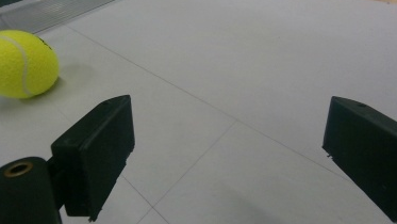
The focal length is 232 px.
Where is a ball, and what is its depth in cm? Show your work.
Location: (16, 64)
Edge pixels: (19, 31), (19, 98)
Apparent size = 98 − 31 = 67 px
Actual size ≈ 6.4 cm
Depth = focal length × actual size ÷ apparent size = 232 × 6.4 ÷ 67 = 22.2 cm
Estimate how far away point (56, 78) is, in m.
0.264
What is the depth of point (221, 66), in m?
0.253
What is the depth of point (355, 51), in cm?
25.2
